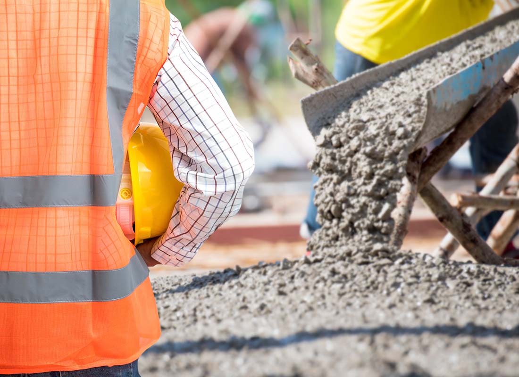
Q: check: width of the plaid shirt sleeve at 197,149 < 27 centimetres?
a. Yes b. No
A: a
